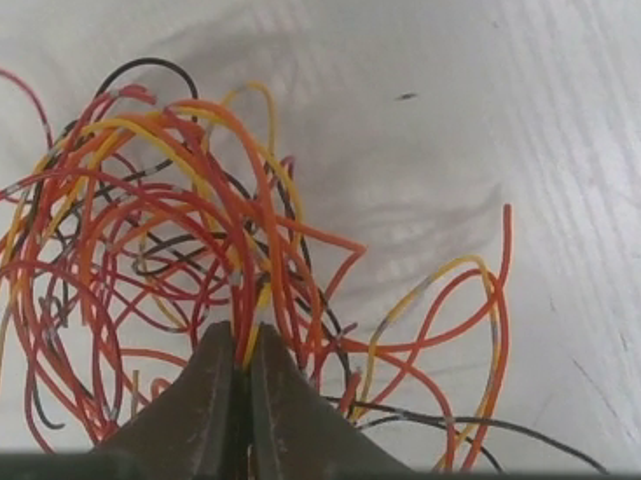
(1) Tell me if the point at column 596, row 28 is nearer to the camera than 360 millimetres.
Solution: Yes
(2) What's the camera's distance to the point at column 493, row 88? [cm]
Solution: 19 centimetres
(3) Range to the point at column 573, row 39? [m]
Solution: 0.18 metres
